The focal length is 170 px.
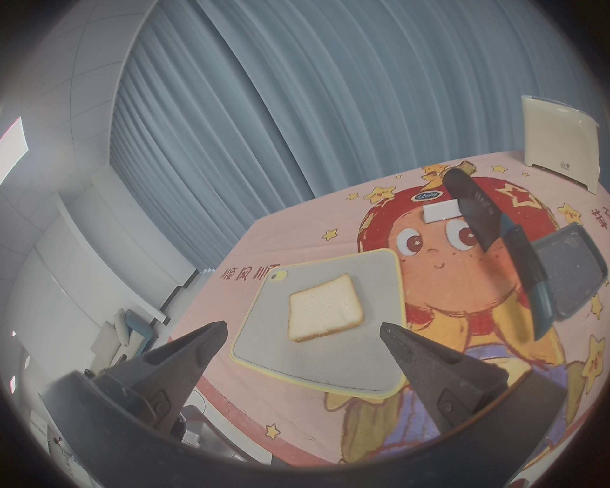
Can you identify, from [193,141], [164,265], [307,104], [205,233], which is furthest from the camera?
[164,265]

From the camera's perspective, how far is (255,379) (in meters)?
0.179

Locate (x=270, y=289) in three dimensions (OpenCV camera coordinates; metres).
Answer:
(-0.066, 0.087, 0.304)

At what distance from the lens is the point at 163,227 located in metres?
2.283

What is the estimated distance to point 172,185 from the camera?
1507 millimetres

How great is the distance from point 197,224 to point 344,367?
2.229m

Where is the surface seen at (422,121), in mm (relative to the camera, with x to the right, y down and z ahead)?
(572, -600, 583)

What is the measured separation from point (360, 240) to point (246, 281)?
272 mm

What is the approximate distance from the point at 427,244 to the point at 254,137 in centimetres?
109.3

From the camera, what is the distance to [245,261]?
46.2cm

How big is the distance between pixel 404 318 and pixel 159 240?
12.053ft

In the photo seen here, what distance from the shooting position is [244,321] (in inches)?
10.66

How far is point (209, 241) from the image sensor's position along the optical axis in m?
2.016

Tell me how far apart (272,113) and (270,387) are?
109.0 centimetres

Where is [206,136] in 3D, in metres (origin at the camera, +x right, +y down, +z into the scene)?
(-0.762, -0.827, 1.010)

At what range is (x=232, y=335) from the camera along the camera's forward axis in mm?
264

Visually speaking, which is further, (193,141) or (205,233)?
(205,233)

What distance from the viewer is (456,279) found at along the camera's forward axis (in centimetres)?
14.9

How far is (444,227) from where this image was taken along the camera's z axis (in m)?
0.208

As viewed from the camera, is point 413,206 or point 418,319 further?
point 413,206

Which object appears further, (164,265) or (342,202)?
(164,265)

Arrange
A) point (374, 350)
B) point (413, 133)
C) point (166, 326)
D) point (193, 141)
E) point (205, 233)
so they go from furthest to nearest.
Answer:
point (166, 326)
point (205, 233)
point (193, 141)
point (413, 133)
point (374, 350)

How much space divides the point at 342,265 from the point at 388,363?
0.157 metres
